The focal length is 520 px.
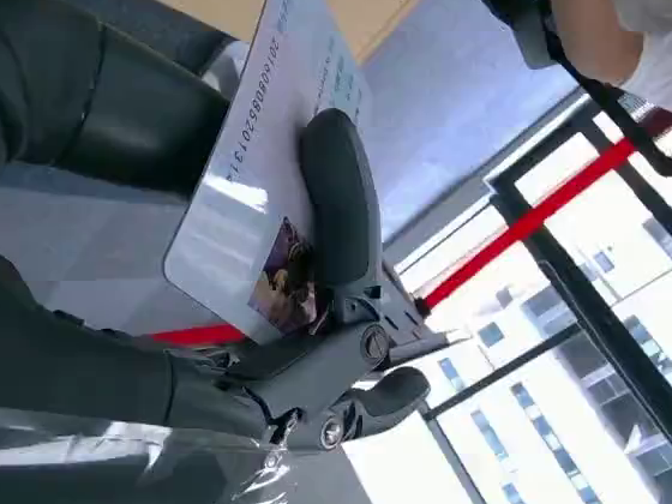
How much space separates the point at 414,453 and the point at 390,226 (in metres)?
1.52

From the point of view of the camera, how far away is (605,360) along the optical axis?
10.596 feet

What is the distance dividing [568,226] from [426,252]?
0.96 metres

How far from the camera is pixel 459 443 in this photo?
3.75 meters

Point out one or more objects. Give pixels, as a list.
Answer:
- card [264, 183]

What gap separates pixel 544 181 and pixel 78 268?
2.83 metres

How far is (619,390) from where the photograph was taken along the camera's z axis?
3187 millimetres

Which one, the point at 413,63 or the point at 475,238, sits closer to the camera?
the point at 413,63

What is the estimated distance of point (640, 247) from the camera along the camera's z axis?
122.14 inches

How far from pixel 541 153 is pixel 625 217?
2.146ft

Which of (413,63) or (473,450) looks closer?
(413,63)

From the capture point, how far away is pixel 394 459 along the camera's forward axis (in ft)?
10.73

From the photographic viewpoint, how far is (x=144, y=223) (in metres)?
2.08

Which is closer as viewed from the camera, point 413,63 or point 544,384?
point 413,63

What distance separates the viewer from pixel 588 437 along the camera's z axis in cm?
328.7

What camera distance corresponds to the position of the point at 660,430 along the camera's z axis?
2.94m

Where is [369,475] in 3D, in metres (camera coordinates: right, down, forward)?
(0.192, 1.295, 3.010)

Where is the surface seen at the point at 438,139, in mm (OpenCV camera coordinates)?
(540, -591, 2724)
